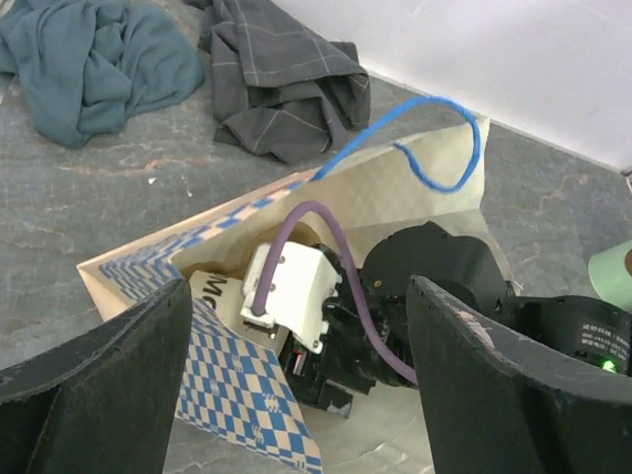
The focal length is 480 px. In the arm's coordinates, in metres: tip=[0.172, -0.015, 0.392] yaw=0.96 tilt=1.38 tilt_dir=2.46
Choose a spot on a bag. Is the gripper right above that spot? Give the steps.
Bag: pixel (242, 402)
Spot straight below the gripper: (152, 421)
Offset right in the image ≈ 0.024 m
Offset up in the image ≈ -0.013 m (as if seen from straight overhead; perspective puts the point's pixel above the landing spot)
Image right, in the arm's axes = (cos(yaw), sin(yaw)) = (cos(0.96), sin(0.96)) = (0.574, 0.819)
Image up, in the arm's axes = (-sin(yaw), cos(yaw)) = (-0.819, 0.574)
Move = offset right · image right + offset up · image up = 0.024 · (0.574, 0.819) + (-0.013) · (-0.819, 0.574) = (0.024, 0.012) m
Goal = tip + move = (0.172, -0.015) + (0.024, 0.012) = (0.196, -0.003) m
Length of the move = √(0.024² + 0.012²) = 0.027 m
Lined up (within 0.02 m)? 0.027 ≥ 0.02, so no
